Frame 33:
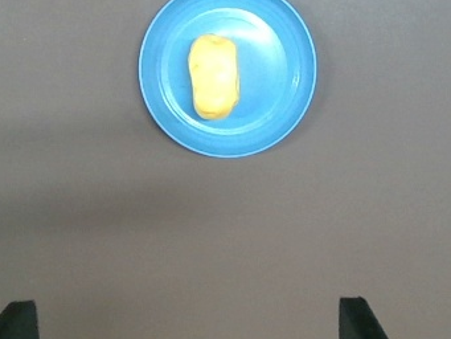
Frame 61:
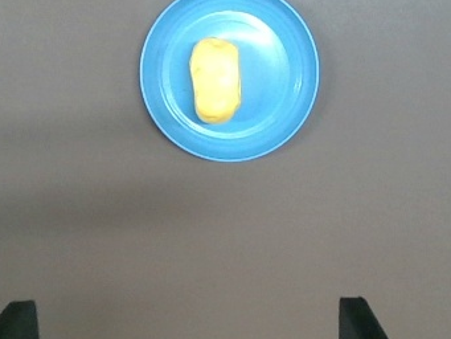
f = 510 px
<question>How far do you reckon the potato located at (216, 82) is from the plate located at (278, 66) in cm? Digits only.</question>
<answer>8.4</answer>
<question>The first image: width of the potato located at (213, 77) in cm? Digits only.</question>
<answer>5.2</answer>
